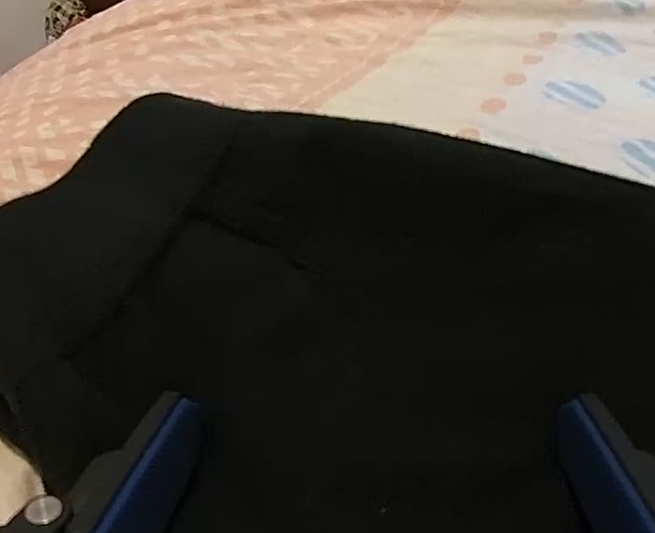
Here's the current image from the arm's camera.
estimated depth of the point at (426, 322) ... 0.119 m
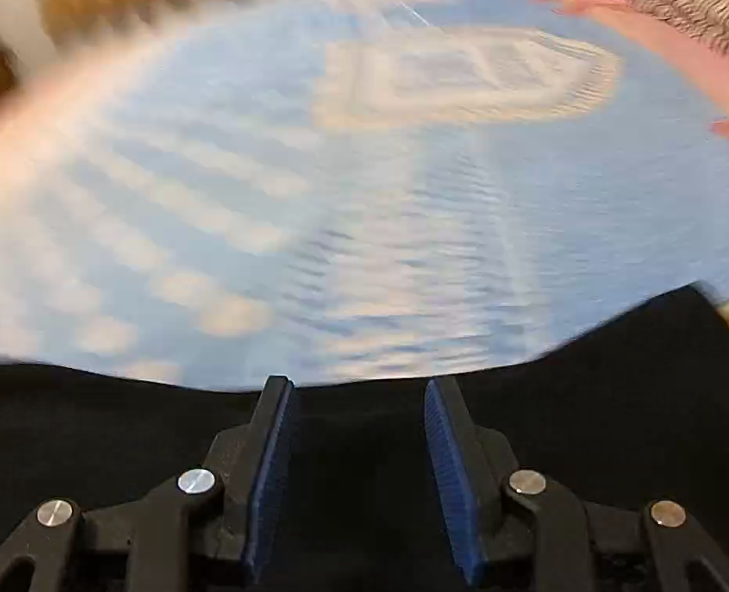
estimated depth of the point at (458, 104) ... 0.418 m
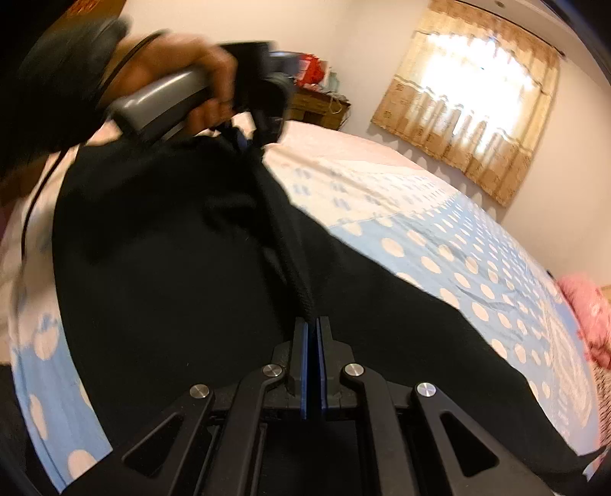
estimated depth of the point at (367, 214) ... 0.303 m
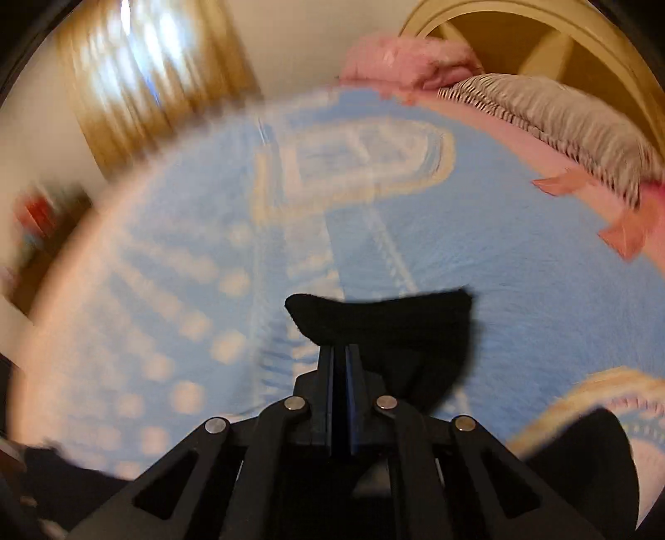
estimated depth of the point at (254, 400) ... 0.162 m
